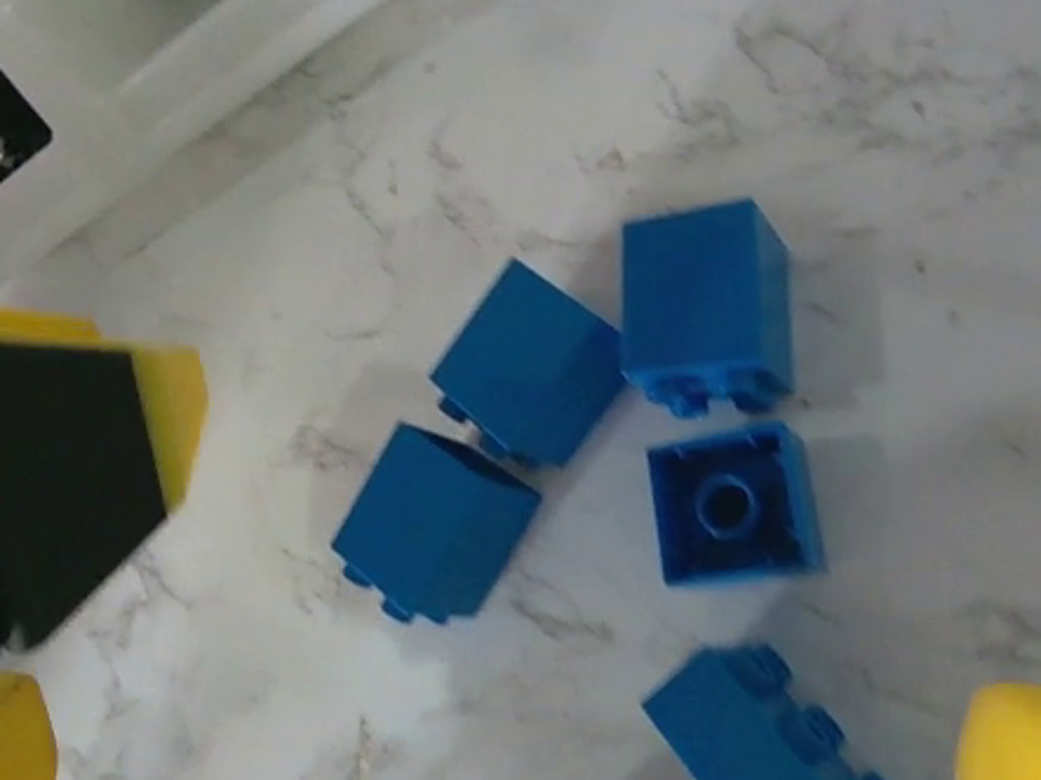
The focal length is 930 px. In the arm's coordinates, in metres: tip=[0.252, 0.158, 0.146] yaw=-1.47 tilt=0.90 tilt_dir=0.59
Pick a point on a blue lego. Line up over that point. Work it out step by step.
Blue lego: pixel (706, 271)
Where the gripper would land: (785, 711)
Gap right in the picture ~ -0.008 m
Gap up in the picture ~ 0.092 m
Picture right, in the arm's axes = (cos(yaw), sin(yaw)) = (cos(-1.47), sin(-1.47)) = (0.101, -0.995)
Picture up, in the arm's axes = (-sin(yaw), cos(yaw)) = (0.995, 0.101)
Move = gap right * picture right + gap up * picture up = -0.008 * (0.101, -0.995) + 0.092 * (0.995, 0.101) = (0.091, 0.017) m
Goal = tip + move = (0.252, 0.158) + (0.091, 0.017) = (0.343, 0.175) m
Length of the move = sqrt(0.091**2 + 0.017**2) = 0.093 m
Already lined up (within 0.02 m)? 0.093 >= 0.02, so no
